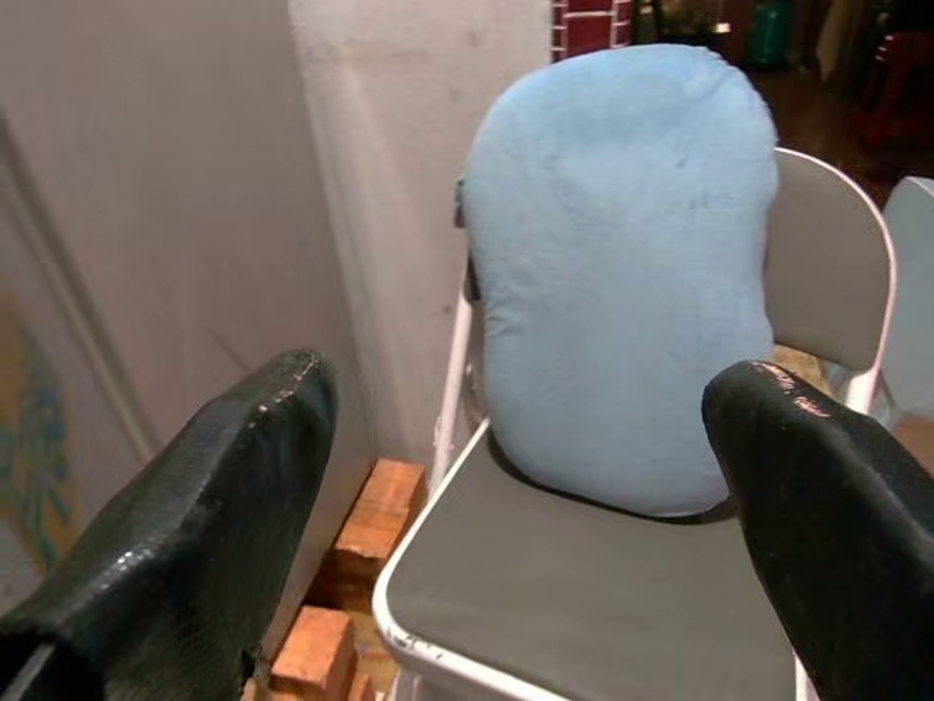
What would a ruler say the blue cushion is, lengthwise?
43.7 cm
Before the grasp: does the blue cushion fit within a 10 cm grip aperture? True or false?
false
